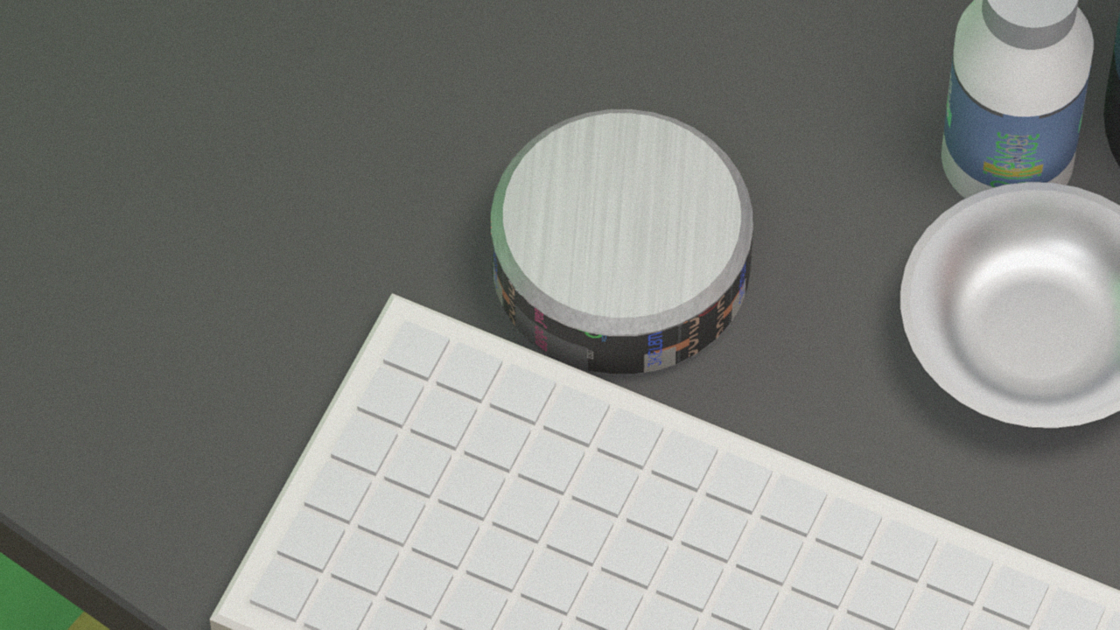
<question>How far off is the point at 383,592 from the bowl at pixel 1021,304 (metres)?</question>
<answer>About 0.23 metres.</answer>
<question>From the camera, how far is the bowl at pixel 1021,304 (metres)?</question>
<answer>About 1.61 metres.</answer>
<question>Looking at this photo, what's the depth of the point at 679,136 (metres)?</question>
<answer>About 1.61 metres.</answer>
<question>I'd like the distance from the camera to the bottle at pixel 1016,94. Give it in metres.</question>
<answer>About 1.57 metres.</answer>
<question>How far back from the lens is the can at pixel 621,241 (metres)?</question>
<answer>About 1.59 metres.</answer>
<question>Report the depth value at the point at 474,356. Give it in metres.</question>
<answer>About 1.59 metres.</answer>
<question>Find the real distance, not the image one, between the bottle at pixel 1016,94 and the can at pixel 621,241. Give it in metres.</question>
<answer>About 0.14 metres.</answer>
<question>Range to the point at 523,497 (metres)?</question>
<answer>About 1.56 metres.</answer>
